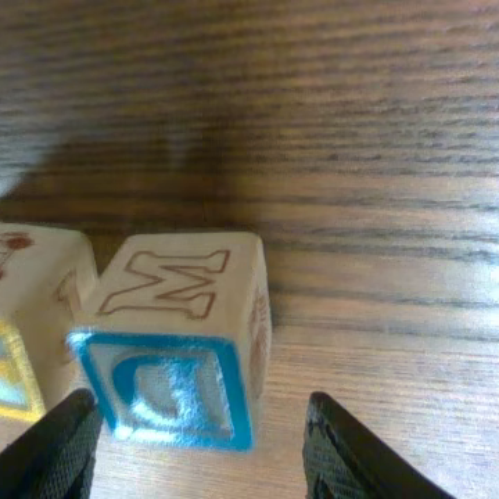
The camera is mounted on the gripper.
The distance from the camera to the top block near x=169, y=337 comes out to 7.3 centimeters.
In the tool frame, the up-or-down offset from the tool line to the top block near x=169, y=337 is 2.8 centimeters up.
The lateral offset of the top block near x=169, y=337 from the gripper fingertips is 0.4 centimeters to the left.
